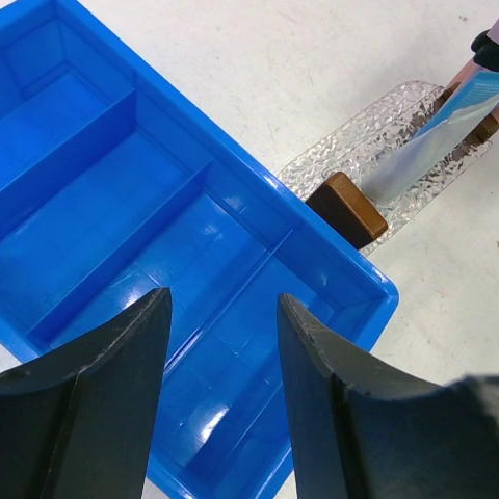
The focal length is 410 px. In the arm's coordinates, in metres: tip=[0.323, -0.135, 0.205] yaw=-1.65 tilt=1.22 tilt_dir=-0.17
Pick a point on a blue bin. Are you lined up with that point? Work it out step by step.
Blue bin: at (70, 187)
Spot straight below the gripper: (175, 349)
Error right in the picture ≈ -0.096 m
Error up in the picture ≈ 0.130 m
Picture right, in the arm's axes = (cos(yaw), sin(yaw)) = (cos(-1.65), sin(-1.65)) = (-0.079, -0.997)
Picture up, in the arm's axes = (-sin(yaw), cos(yaw)) = (0.997, -0.079)
Move = error right * picture right + error up * picture up = -0.096 * (-0.079, -0.997) + 0.130 * (0.997, -0.079) = (0.137, 0.085) m
Target = tip + move = (0.323, -0.135) + (0.137, 0.085) = (0.460, -0.050) m
Distance to move = sqrt(0.137^2 + 0.085^2) = 0.161 m
Lined up (within 0.02 m)? 0.161 >= 0.02, so no
